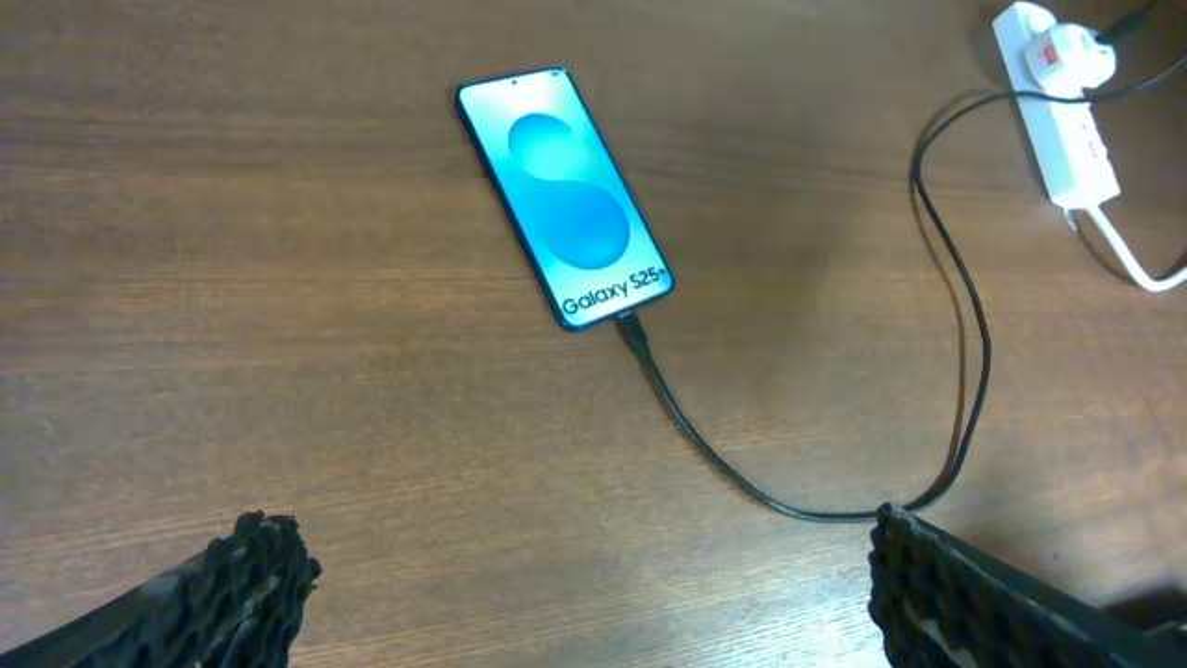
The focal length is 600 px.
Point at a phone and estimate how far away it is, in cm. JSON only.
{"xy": [583, 232], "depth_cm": 33.7}
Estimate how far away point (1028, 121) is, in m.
0.541
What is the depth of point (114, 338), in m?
0.254
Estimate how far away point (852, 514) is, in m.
0.354
